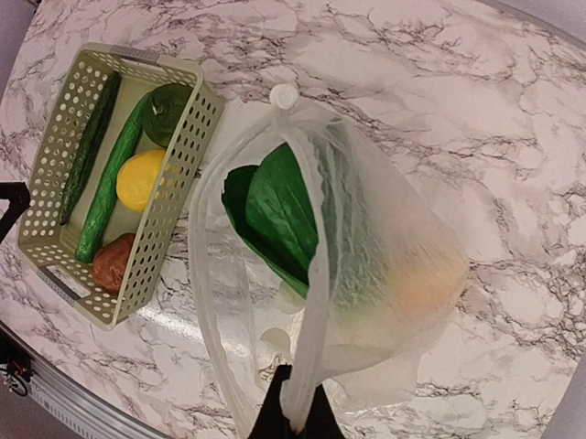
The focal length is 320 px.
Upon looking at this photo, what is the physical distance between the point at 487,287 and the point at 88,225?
1.603 ft

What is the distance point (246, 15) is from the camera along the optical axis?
34.9cm

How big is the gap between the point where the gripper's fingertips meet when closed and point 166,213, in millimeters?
270

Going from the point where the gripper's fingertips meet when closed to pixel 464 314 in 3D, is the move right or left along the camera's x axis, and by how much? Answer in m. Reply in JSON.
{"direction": "right", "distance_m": 0.199}

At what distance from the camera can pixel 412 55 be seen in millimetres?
313

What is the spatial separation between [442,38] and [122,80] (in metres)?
0.427

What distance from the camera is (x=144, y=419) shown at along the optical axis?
14.86 inches

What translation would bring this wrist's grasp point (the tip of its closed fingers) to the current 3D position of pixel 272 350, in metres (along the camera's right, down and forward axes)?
(-0.016, 0.101, 0.247)

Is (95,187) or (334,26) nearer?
(334,26)

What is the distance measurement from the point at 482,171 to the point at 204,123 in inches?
12.21

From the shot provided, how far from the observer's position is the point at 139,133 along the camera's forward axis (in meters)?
0.369

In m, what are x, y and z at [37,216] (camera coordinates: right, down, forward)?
(-0.343, -0.001, 0.344)

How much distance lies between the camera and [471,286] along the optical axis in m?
0.302

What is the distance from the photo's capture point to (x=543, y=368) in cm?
28.1

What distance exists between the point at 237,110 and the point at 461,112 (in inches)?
10.10

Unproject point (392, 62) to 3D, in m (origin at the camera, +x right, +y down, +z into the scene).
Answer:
(0.122, -0.176, 0.318)

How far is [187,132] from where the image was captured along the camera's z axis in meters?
0.295

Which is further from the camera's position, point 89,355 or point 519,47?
point 89,355

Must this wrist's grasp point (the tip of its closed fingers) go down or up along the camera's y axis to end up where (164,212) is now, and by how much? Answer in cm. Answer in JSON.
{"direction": "up", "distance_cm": 5.7}

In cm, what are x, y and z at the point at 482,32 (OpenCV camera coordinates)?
(24.8, -23.2, 29.5)

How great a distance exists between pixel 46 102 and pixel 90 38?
0.442 ft

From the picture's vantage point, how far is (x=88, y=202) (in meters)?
0.387

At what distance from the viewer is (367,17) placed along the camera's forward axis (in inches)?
12.67

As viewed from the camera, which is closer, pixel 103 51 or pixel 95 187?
pixel 103 51

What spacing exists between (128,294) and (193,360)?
12.5cm
